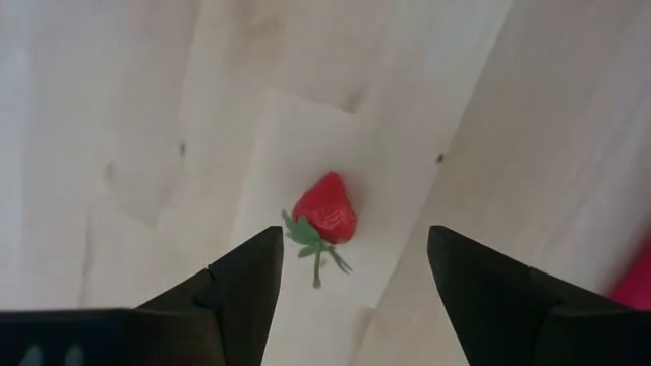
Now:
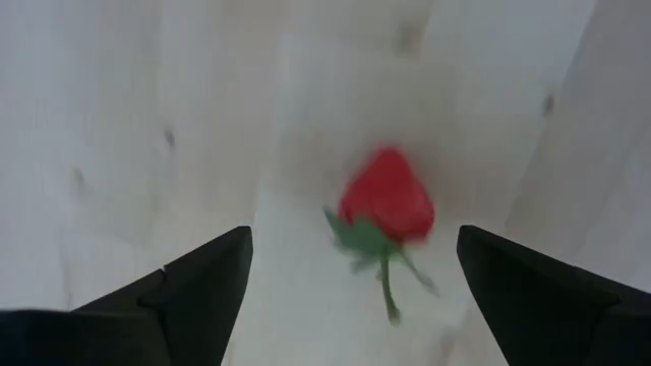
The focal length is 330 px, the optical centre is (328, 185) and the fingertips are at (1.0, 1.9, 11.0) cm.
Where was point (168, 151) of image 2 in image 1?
[179, 158]
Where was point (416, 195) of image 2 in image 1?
[344, 210]
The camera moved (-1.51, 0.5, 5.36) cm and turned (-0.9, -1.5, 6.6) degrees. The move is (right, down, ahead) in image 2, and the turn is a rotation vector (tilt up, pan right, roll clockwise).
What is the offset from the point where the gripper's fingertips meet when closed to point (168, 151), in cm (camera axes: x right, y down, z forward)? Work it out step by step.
Match in image 1: (179, 158)
Lens distortion: small
Corrected for the turn = (179, 158) rotated by (0.9, 1.5, -6.6) degrees = (187, 170)
Disparity in x = 187 - 168 = 19 px
Pixels from centre = 187 - 328 = -141 px
Depth = (focal length * move right - pixels from centre * move ahead) / disparity = (330 * (-1.51) - (-141) * 5.36) / 19 = (-498.3 - (-755.76)) / 19 = 257.46 / 19 = 13.6 cm
Right of the camera = (x - centre x) * depth / focal length = (168 - 328) * 13.6 / 330 = -6.6 cm
Down from the camera = (y - centre y) * depth / focal length = (151 - 185) * 13.6 / 330 = -1.4 cm
Offset = (right, down, depth) - fingertips = (-6.6, -1.4, 13.6) - (1.0, 1.9, 11.0) = (-7.6, -3.3, 2.6) cm
Between the fingers? no
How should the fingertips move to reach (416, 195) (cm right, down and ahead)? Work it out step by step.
Match in image 1: (344, 210)
Lens distortion: small
Corrected for the turn = (344, 210) rotated by (0.9, 1.5, -6.6) degrees = (355, 202)
Disparity in x = 355 - 416 = -61 px
Pixels from centre = 355 - 328 = 27 px
Depth = (focal length * move right - pixels from centre * move ahead) / disparity = (330 * (-1.51) - 27 * 5.36) / (-61) = (-498.3 - 144.72) / (-61) = -643.02 / (-61) = 10.5 cm
Right of the camera = (x - centre x) * depth / focal length = (416 - 328) * 10.5 / 330 = 2.8 cm
Down from the camera = (y - centre y) * depth / focal length = (195 - 185) * 10.5 / 330 = 0.3 cm
Offset = (right, down, depth) - fingertips = (2.8, 0.3, 10.5) - (1.0, 1.9, 11.0) = (1.8, -1.6, -0.5) cm
Between the fingers? maybe
